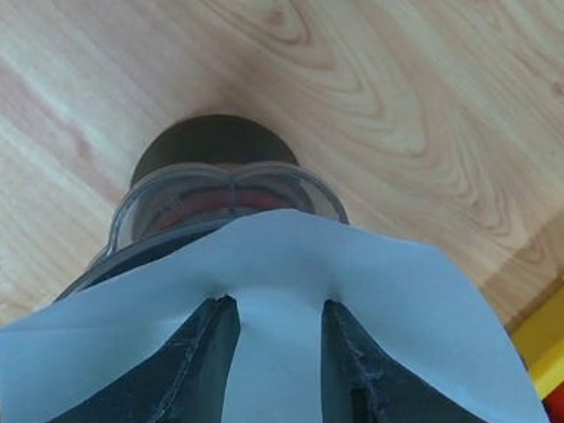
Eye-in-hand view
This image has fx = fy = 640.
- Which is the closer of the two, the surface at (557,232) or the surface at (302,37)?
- The surface at (302,37)
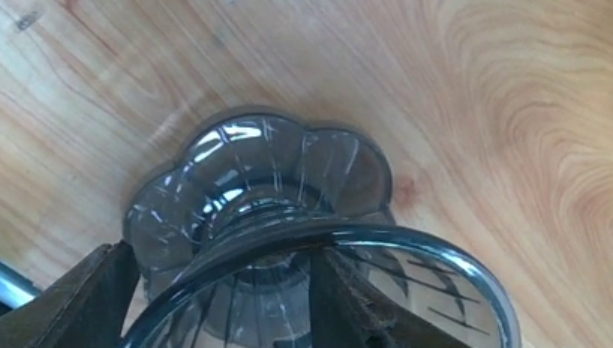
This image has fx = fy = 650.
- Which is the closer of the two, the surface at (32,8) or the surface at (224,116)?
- The surface at (32,8)
